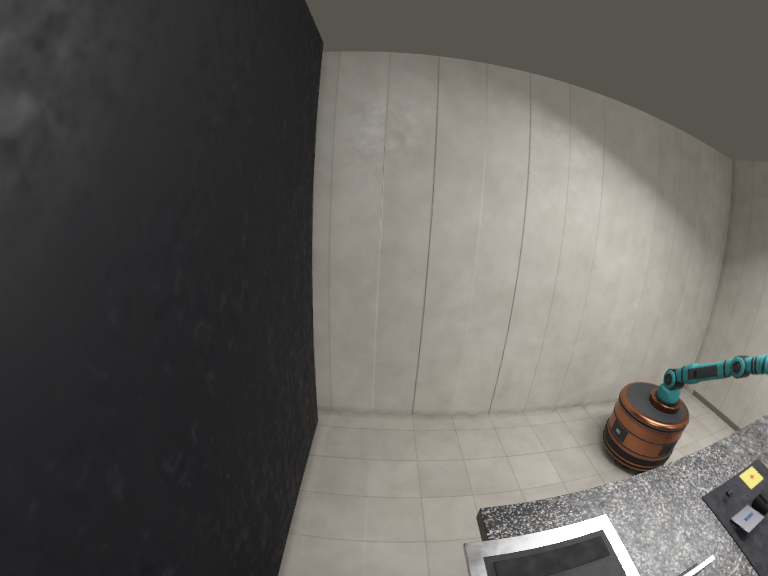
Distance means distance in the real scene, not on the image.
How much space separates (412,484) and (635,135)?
2.804 metres

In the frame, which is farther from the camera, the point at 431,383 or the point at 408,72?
the point at 431,383

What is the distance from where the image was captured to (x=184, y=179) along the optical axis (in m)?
0.525

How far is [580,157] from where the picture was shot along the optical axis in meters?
1.730

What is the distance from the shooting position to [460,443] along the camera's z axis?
1.955 m

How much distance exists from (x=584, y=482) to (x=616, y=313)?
4.219 ft

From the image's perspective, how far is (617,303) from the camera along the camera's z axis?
2.015m

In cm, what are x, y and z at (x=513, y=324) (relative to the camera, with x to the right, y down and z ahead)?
(88.1, 24.8, 205.6)

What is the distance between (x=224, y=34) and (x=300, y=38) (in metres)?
0.709

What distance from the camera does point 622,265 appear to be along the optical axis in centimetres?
193.1

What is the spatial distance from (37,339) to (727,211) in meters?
4.121

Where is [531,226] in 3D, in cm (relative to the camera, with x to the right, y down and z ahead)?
(93.7, -39.1, 186.9)

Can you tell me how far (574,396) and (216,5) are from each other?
3067 mm

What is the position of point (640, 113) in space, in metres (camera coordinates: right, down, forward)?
(1.912, -1.300, 1.600)

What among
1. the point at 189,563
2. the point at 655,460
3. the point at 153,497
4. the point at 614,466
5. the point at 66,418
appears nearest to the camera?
the point at 66,418

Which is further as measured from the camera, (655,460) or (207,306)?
(655,460)

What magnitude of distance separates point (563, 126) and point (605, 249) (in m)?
0.905

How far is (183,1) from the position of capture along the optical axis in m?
0.343

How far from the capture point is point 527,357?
2130 mm

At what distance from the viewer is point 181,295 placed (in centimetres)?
55.5

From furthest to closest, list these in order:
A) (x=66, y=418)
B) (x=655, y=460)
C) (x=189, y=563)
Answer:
(x=655, y=460), (x=189, y=563), (x=66, y=418)

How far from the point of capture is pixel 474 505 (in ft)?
4.731
